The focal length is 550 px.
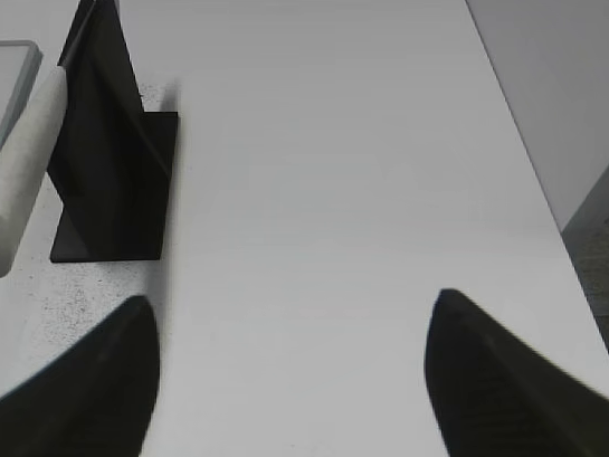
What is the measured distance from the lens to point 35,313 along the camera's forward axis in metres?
0.379

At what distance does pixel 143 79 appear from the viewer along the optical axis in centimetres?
52.7

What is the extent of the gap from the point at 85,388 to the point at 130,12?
0.589 meters

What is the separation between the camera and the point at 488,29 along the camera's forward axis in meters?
0.560

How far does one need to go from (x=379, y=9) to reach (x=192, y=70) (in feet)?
0.723

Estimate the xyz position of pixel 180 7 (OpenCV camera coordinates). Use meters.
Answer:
(-0.136, -0.242, 0.600)

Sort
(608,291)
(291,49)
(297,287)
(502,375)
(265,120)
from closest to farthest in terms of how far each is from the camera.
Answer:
(502,375)
(297,287)
(265,120)
(291,49)
(608,291)

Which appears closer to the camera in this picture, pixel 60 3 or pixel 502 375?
pixel 502 375

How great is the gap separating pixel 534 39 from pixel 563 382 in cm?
45.2

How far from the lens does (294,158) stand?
47.0cm

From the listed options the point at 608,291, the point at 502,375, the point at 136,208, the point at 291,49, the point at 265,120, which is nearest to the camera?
the point at 502,375

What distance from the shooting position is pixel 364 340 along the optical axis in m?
0.372

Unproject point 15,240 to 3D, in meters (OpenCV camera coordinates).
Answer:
(-0.131, 0.006, 0.250)

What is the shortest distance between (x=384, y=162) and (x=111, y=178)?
0.727 feet

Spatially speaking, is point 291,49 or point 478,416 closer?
point 478,416

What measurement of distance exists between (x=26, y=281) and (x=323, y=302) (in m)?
0.212

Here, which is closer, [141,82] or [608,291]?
[141,82]

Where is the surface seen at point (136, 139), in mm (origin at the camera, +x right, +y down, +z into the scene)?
(-126, -67, 412)

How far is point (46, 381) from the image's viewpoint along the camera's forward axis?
0.279 feet

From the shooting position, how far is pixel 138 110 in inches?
18.45

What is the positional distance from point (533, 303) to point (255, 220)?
0.213 meters

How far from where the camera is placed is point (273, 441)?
0.333 metres

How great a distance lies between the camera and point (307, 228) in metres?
0.426
